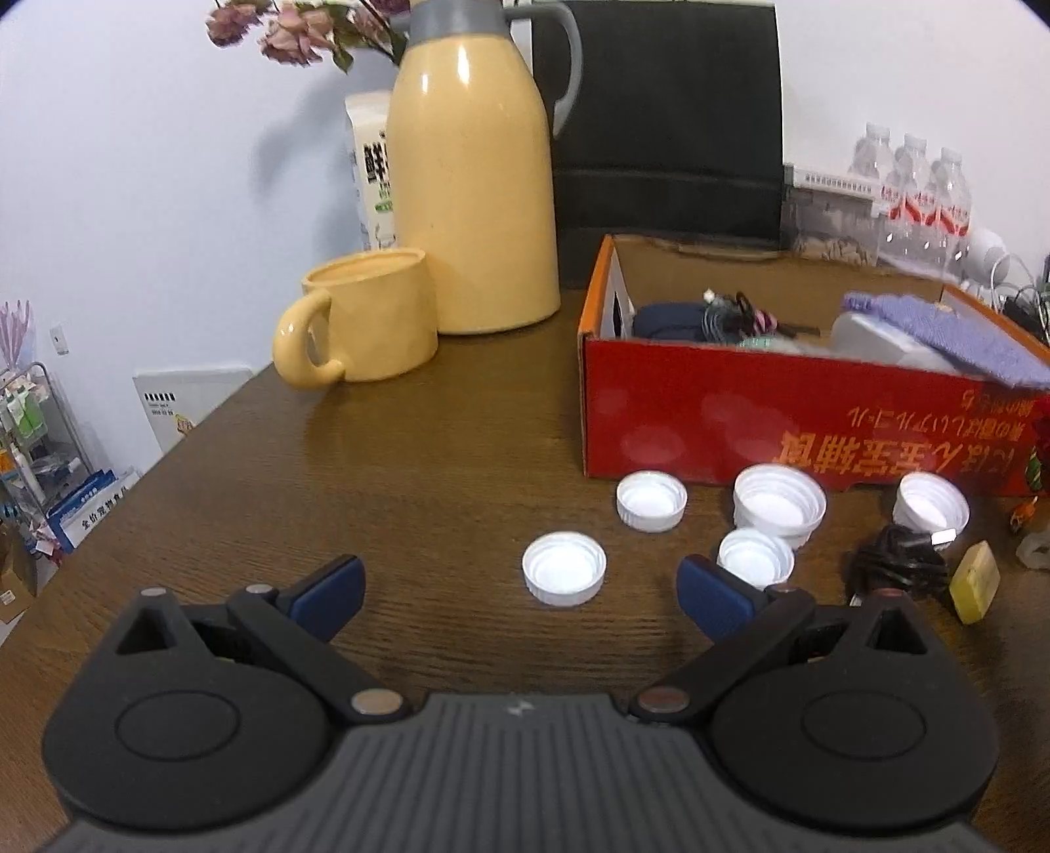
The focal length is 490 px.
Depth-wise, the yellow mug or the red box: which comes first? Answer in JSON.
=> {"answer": "red box"}
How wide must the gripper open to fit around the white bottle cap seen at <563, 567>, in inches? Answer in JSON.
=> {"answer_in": 1.2}
